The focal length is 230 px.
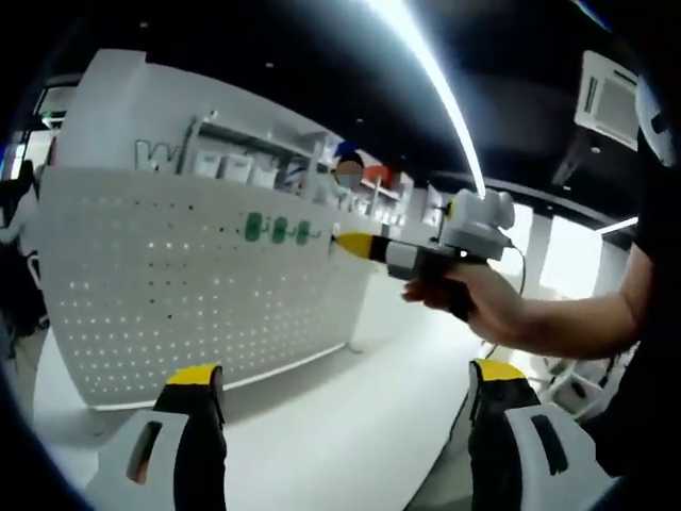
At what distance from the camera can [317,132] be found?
2780 mm

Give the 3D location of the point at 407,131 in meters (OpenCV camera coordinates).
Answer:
(1.023, -2.080, 3.138)

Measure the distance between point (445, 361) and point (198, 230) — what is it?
0.743 meters

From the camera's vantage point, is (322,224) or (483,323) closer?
(483,323)

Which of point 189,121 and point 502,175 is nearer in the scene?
point 189,121

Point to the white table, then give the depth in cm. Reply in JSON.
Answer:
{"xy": [341, 426], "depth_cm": 33.8}

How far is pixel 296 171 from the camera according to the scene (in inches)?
120.43

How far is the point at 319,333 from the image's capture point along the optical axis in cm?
53.3

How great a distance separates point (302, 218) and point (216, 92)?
2.840 meters

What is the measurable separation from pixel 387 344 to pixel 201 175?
204.7 centimetres

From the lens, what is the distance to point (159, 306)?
23.0 centimetres

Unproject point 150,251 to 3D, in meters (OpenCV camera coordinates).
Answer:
(-0.244, -0.011, 0.208)

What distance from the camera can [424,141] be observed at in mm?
3318

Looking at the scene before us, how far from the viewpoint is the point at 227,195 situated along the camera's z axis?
0.275 metres

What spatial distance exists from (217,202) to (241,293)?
149mm

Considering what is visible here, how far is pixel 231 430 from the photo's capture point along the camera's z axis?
0.259 meters

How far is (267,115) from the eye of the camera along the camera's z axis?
2480 millimetres

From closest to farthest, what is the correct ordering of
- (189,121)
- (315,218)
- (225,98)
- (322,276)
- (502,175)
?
(315,218), (322,276), (189,121), (225,98), (502,175)
